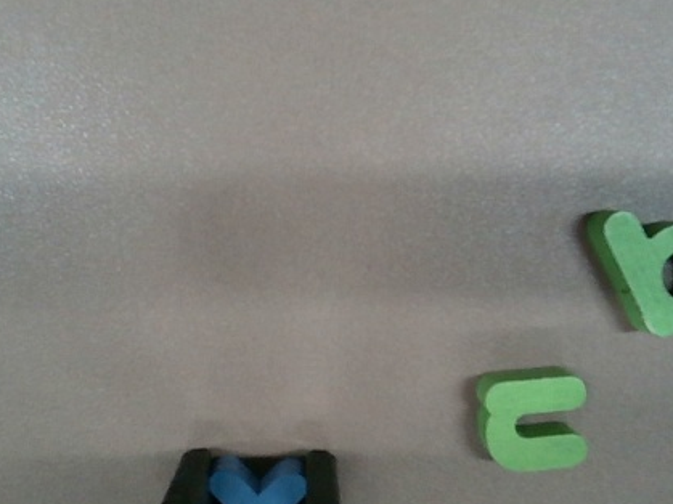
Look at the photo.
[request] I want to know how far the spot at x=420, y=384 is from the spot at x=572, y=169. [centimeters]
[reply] 6.2 cm
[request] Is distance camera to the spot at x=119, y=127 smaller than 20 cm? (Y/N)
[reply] Y
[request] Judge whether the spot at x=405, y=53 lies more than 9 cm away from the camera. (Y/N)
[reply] Y
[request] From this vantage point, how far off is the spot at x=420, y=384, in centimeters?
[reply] 15.3 cm
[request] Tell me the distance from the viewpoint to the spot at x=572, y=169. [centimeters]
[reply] 15.0 cm
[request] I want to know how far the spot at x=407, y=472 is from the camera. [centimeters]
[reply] 15.5 cm
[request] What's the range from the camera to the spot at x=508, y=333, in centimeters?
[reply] 15.3 cm
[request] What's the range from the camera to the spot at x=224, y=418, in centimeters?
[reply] 15.1 cm
